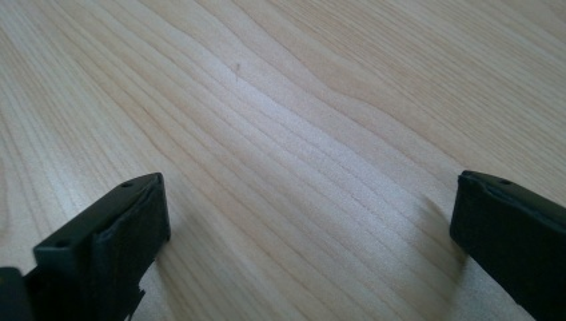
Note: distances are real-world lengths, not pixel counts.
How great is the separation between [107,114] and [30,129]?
30mm

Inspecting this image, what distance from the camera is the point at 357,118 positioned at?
0.398ft

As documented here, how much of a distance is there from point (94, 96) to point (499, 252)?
15.1 centimetres

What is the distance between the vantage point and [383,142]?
4.60 inches

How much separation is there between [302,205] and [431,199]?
0.049m

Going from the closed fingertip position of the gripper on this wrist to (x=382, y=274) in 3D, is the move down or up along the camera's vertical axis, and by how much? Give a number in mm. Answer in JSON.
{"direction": "down", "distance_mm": 30}

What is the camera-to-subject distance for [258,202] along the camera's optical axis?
4.16 inches

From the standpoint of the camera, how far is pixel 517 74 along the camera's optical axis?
133mm

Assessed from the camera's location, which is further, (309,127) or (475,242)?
(309,127)

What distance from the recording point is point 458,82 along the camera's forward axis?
130 millimetres

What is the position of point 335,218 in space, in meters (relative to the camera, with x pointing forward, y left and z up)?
(0.104, -0.019, -0.021)

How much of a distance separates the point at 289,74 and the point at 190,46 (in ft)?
0.159

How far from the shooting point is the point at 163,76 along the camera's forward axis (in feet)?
0.418

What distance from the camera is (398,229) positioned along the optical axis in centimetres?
10.3

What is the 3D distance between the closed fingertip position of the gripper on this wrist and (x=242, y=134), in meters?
0.032

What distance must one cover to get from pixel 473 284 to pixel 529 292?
3.6 cm

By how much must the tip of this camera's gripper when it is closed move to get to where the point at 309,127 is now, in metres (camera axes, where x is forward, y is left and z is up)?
(0.006, -0.002, 0.022)

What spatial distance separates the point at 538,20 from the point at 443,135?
93 millimetres

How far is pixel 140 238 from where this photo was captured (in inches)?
2.81

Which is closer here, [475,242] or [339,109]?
[475,242]

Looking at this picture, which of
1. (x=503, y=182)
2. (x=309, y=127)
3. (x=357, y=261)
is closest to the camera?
(x=503, y=182)

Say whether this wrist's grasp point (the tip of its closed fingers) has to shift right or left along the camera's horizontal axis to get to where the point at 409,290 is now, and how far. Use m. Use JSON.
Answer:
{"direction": "right", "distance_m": 0.033}

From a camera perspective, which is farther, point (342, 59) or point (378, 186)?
point (342, 59)

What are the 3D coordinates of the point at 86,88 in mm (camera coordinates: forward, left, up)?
(124, 84, 31)

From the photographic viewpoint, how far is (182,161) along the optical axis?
0.366 feet

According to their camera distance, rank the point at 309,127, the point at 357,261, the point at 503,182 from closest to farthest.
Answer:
1. the point at 503,182
2. the point at 357,261
3. the point at 309,127

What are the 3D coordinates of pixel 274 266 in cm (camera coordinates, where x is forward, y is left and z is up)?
(9.7, 0.3, -3.5)
